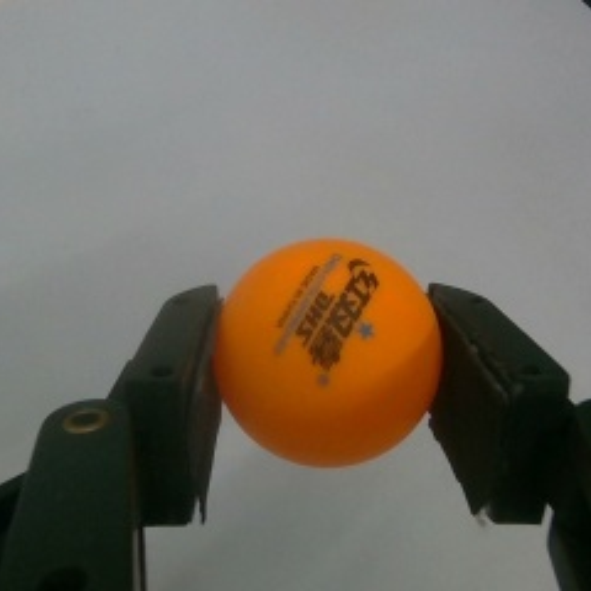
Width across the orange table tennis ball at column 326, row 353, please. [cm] 3.6 centimeters
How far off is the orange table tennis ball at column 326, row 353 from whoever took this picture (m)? 0.079 meters
